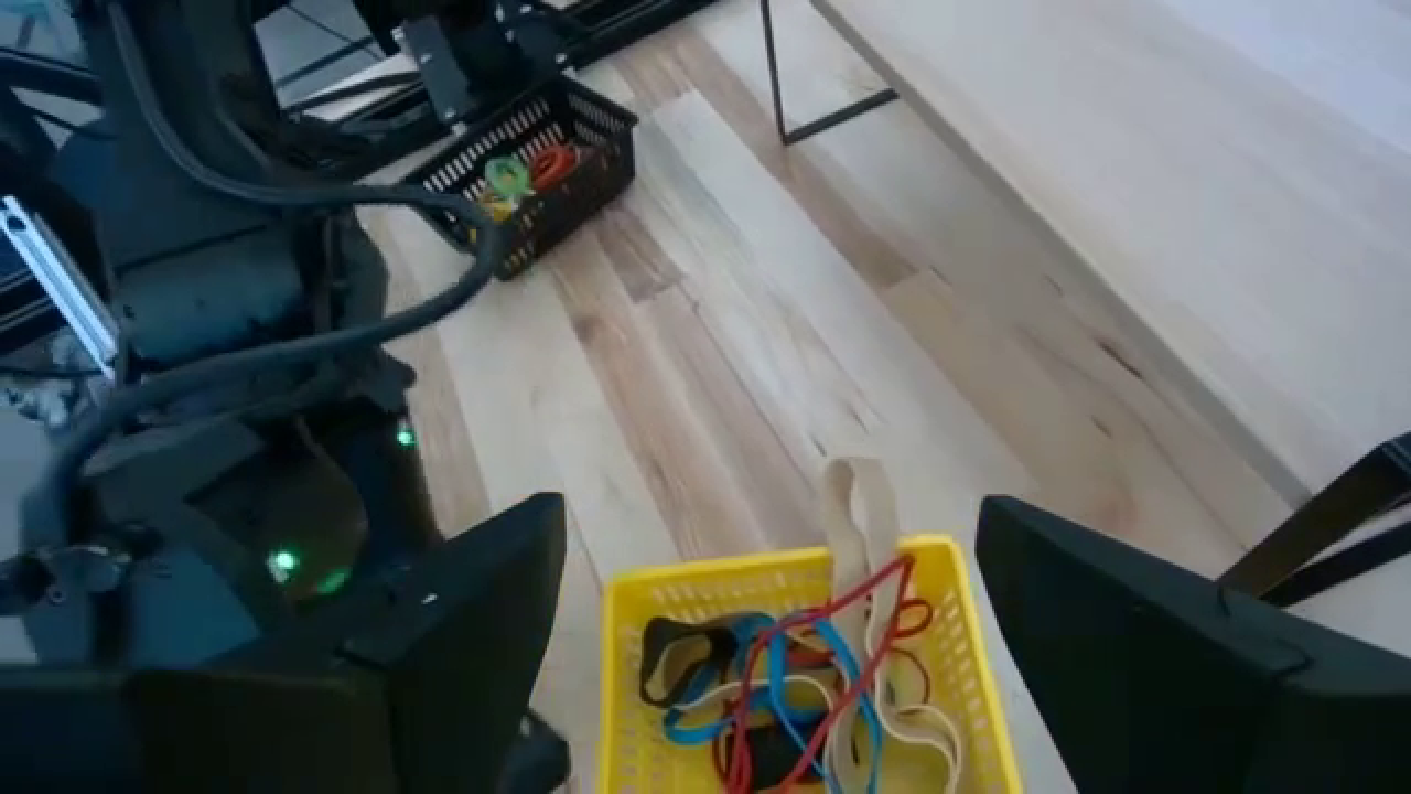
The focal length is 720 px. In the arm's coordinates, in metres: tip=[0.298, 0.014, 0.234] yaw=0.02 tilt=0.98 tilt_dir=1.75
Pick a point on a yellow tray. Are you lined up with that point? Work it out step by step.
Yellow tray: pixel (766, 583)
Spot straight below the gripper: (860, 749)
Gap right in the image: about -0.033 m
Gap up in the image: about 0.066 m
Image right, in the arm's axes = (cos(yaw), sin(yaw)) = (cos(0.02), sin(0.02)) = (1.000, 0.020)
Image up, in the arm's axes = (-sin(yaw), cos(yaw)) = (-0.020, 1.000)
Move = gap right * image right + gap up * image up = -0.033 * (1.000, 0.020) + 0.066 * (-0.020, 1.000) = (-0.034, 0.065) m
Target = tip + move = (0.298, 0.014) + (-0.034, 0.065) = (0.264, 0.079) m
Length of the move = sqrt((-0.034)^2 + 0.065^2) = 0.073 m
Lined up (within 0.02 m)? 0.073 >= 0.02, so no
